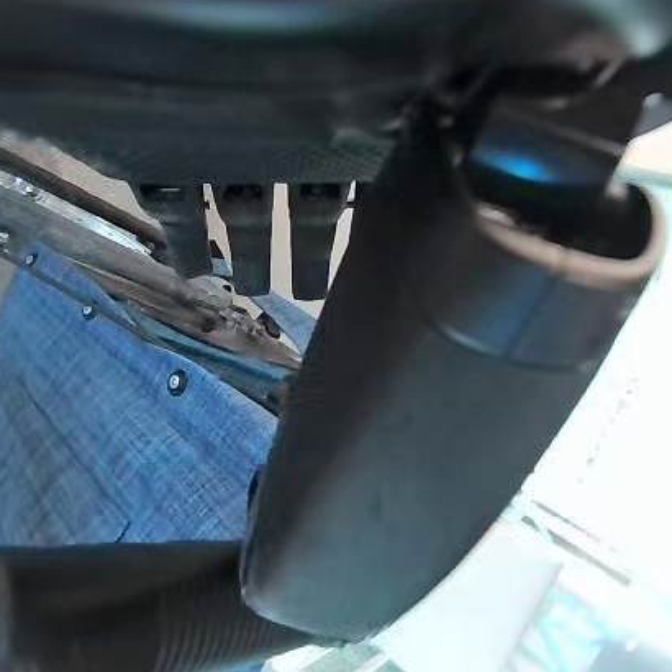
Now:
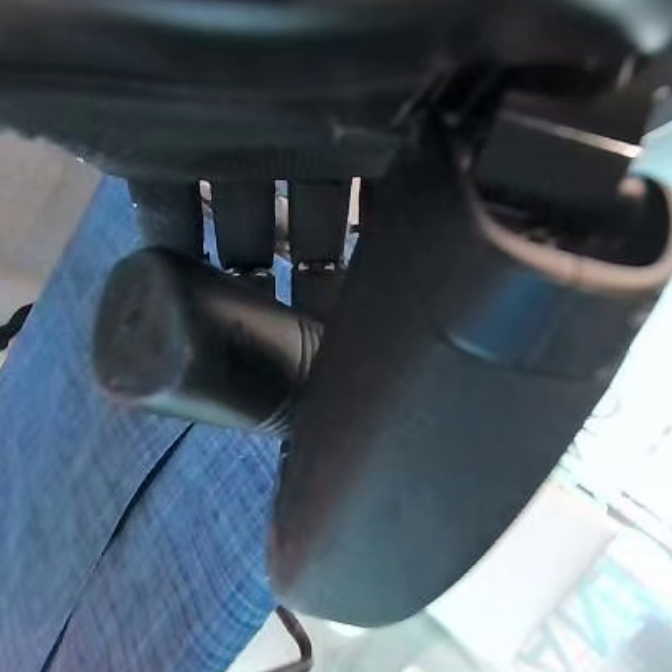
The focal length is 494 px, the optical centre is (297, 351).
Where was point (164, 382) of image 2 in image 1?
moved
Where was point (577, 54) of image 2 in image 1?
on the gripper
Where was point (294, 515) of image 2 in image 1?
on the gripper
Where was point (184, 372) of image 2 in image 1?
moved
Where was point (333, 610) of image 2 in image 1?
on the gripper
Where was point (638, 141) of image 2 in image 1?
on the gripper
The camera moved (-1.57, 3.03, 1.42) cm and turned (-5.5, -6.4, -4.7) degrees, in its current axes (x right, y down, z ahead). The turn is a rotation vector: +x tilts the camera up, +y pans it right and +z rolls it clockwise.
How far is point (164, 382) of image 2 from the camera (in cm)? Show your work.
Match in image 1: it moved, so can't triangulate
Depth by eye ≈ 7.3 cm
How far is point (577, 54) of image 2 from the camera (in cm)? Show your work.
Match in image 1: it moves with the camera, so can't triangulate
Depth by eye ≈ 4.7 cm
